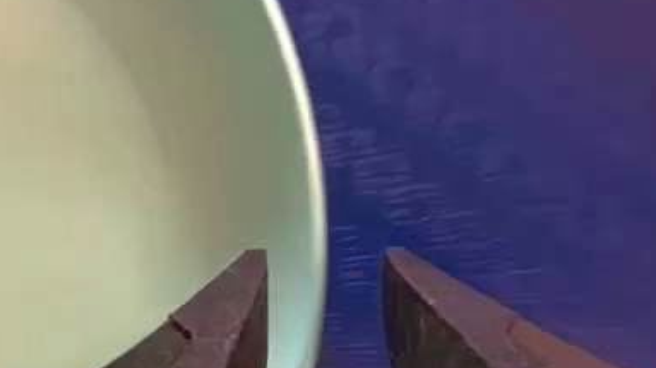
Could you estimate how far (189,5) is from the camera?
0.459ft

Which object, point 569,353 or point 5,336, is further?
point 5,336

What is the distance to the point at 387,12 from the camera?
15.3 centimetres

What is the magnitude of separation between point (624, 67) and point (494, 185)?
45 mm

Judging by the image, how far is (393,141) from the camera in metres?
0.154

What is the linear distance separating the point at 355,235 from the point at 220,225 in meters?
0.038

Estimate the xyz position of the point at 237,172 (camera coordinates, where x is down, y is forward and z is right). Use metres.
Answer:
(-0.003, 0.139, -0.023)

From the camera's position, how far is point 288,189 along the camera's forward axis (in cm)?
13.0

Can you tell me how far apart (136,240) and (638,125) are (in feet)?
0.447

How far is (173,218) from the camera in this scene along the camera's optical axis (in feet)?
0.482

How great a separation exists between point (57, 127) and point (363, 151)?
86 mm

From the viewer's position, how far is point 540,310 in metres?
0.154

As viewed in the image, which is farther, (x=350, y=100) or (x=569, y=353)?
(x=350, y=100)

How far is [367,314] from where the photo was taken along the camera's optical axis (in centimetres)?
15.6

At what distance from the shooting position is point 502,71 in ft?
0.501

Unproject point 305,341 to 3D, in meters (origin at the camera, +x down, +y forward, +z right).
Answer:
(0.035, 0.124, -0.005)

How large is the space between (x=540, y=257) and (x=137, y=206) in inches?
4.30

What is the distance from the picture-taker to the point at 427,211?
0.506ft

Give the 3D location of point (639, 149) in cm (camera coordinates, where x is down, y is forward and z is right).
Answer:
(-0.9, 15.2, 8.0)
